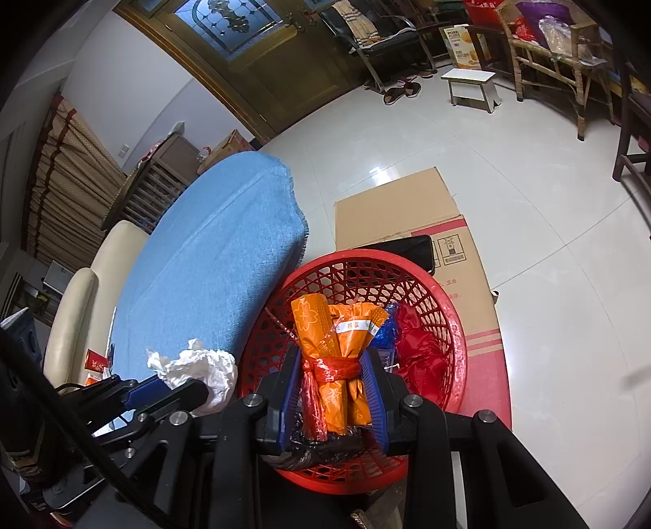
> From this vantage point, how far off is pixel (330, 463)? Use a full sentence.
Seen from the camera, pixel (330, 463) lies at a depth of 7.5 inches.
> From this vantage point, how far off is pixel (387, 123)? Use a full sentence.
Seen from the camera, pixel (387, 123) lies at a depth of 52.8 inches.
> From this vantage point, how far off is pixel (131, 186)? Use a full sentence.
Seen from the camera, pixel (131, 186) lies at a depth of 61.9 inches.
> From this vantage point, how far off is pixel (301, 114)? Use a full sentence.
Seen from the camera, pixel (301, 114) lies at a depth of 83.8 inches.
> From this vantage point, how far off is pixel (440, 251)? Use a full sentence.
Seen from the camera, pixel (440, 251) lies at a depth of 13.7 inches.
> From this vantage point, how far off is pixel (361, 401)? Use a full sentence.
Seen from the camera, pixel (361, 401) lies at a depth of 4.3 inches.
